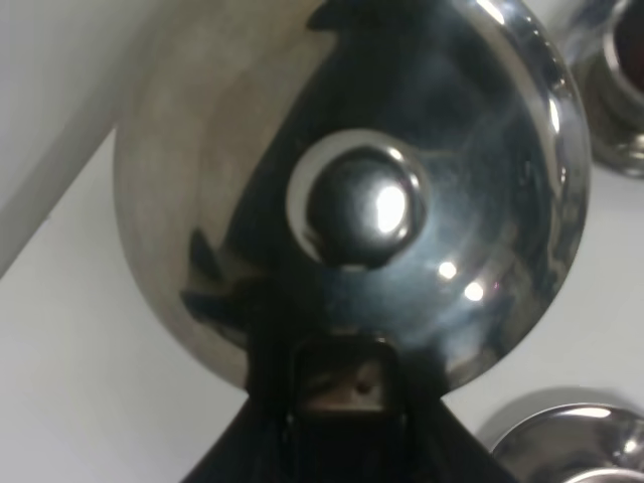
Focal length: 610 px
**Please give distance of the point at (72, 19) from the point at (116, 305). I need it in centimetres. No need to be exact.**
16

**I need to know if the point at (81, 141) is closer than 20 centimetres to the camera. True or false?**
false

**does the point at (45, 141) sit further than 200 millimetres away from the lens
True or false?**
true

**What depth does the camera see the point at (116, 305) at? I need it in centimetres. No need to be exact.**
31

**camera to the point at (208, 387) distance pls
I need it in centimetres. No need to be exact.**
29

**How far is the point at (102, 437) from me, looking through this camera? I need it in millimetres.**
297

